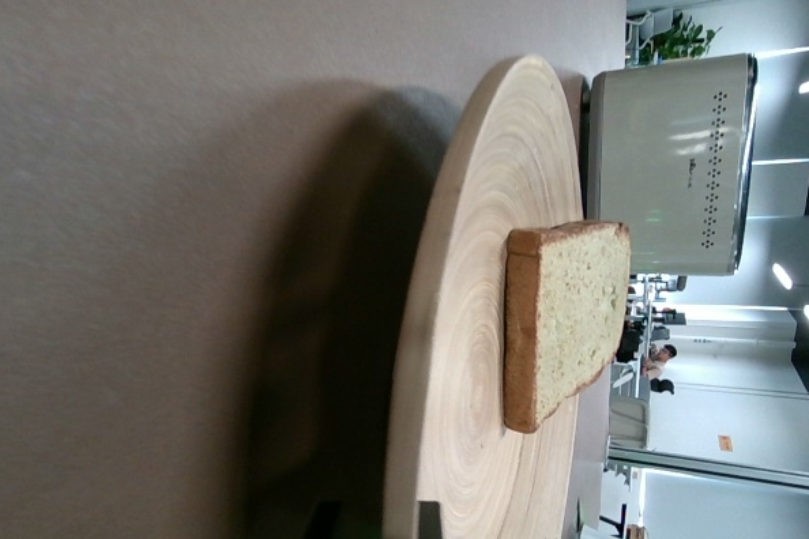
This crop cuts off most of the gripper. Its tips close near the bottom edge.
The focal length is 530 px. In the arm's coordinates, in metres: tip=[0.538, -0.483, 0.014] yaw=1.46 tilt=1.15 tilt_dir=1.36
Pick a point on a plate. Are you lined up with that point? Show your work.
Plate: pixel (478, 342)
Going straight down, the gripper lands at: (339, 522)
Offset right in the image: about 0.090 m
Offset up in the image: about 0.044 m
Image right, in the arm's axes = (cos(yaw), sin(yaw)) = (cos(1.46), sin(1.46)) = (0.111, 0.994)
Image up, in the arm's axes = (-sin(yaw), cos(yaw)) = (-0.994, 0.111)
Move = offset right * image right + offset up * image up = 0.090 * (0.111, 0.994) + 0.044 * (-0.994, 0.111) = (-0.034, 0.094) m
Target = tip + move = (0.538, -0.483) + (-0.034, 0.094) = (0.504, -0.389) m
Distance to move = sqrt((-0.034)^2 + 0.094^2) = 0.100 m
Lined up (within 0.02 m)? 0.100 >= 0.02, so no
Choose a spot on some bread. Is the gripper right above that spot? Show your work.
Bread: pixel (567, 319)
Going straight down, the gripper lands at: (339, 522)
Offset right in the image: about 0.163 m
Offset up in the image: about 0.045 m
Image right, in the arm's axes = (cos(yaw), sin(yaw)) = (cos(1.46), sin(1.46)) = (0.111, 0.994)
Image up, in the arm's axes = (-sin(yaw), cos(yaw)) = (-0.994, 0.111)
Move = offset right * image right + offset up * image up = 0.163 * (0.111, 0.994) + 0.045 * (-0.994, 0.111) = (-0.027, 0.167) m
Target = tip + move = (0.538, -0.483) + (-0.027, 0.167) = (0.511, -0.316) m
Distance to move = sqrt((-0.027)^2 + 0.167^2) = 0.169 m
Lined up (within 0.02 m)? 0.169 >= 0.02, so no
